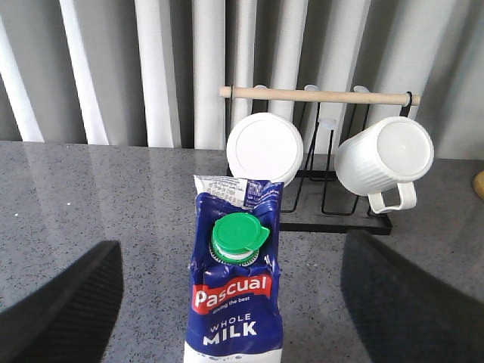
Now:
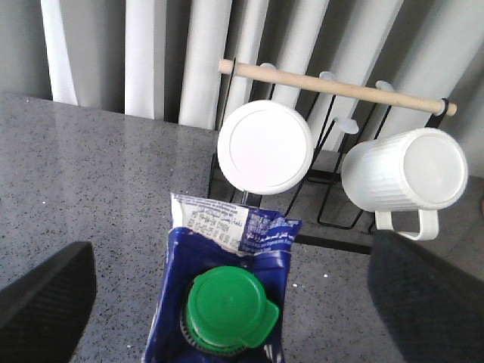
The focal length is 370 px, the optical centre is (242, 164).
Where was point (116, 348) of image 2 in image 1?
[167, 324]
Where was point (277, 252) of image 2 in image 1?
[268, 202]
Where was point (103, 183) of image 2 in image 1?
[139, 203]
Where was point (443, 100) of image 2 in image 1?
[408, 93]
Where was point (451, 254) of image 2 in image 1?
[445, 226]
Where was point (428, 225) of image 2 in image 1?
[407, 196]
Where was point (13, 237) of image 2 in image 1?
[74, 252]
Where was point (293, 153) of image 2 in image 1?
[287, 151]
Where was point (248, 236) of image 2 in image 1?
[249, 197]
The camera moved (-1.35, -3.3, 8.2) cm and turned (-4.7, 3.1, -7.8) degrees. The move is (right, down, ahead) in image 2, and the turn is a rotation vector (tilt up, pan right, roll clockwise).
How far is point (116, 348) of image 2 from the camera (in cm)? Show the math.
Same point in image 1: (167, 324)
Lens distortion: small
Without the rotation = (167, 324) rotated by (4.7, -3.1, 7.8) degrees = (130, 278)
Shift in y = 278 − 348 = -70 px
Pixels from centre = 278 − 164 = 114 px
Depth = (focal length × move down − pixels from centre × move ahead) / shift = (370 × (-3.3) − 114 × 8.2) / (-70) = (-1221 − 934.8) / (-70) = -2155.8 / (-70) = 30.8 cm
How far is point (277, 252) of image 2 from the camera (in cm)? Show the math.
Same point in image 1: (268, 202)
Lens distortion: small
Without the rotation = (268, 202) rotated by (4.7, -3.1, 7.8) degrees = (245, 173)
Shift in y = 173 − 252 = -79 px
Pixels from centre = 173 − 164 = 9 px
Depth = (focal length × move down − pixels from centre × move ahead) / shift = (370 × (-3.3) − 9 × 8.2) / (-79) = (-1221 − 73.8) / (-79) = -1294.8 / (-79) = 16.4 cm
